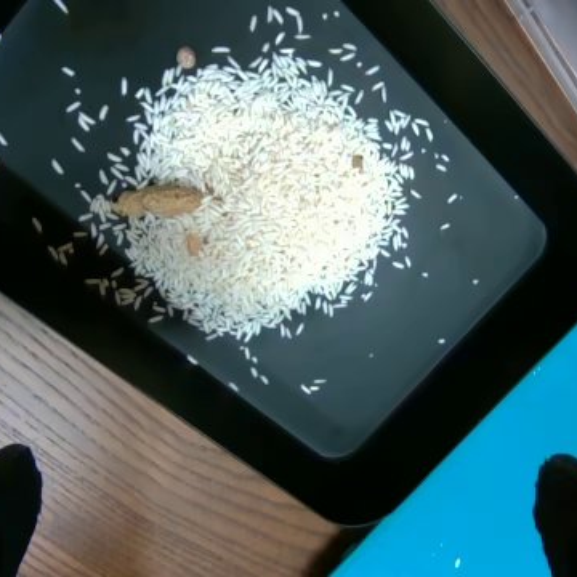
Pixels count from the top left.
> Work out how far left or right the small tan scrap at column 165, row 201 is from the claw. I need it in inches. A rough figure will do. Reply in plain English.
I need to move sideways to line up with the small tan scrap at column 165, row 201, and the move is 2 inches left.
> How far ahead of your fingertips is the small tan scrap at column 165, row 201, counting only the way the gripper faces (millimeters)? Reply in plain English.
Projected onto the approach axis, the distance from the fingertips to the small tan scrap at column 165, row 201 comes to 149 millimeters.
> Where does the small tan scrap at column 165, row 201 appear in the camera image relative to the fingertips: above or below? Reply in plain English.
In the camera image, the small tan scrap at column 165, row 201 is above the fingertips.
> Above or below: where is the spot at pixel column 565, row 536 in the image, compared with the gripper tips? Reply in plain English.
The spot at pixel column 565, row 536 appears below the gripper tips in the image.
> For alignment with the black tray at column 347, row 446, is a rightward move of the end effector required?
Yes.
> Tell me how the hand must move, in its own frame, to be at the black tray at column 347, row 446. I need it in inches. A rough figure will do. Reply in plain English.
Using the gripper's own axes, the move from the fingertips to the black tray at column 347, row 446 is 1 inch right, 5 inches down and 6 inches forward.
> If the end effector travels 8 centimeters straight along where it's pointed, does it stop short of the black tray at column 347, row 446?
Yes.
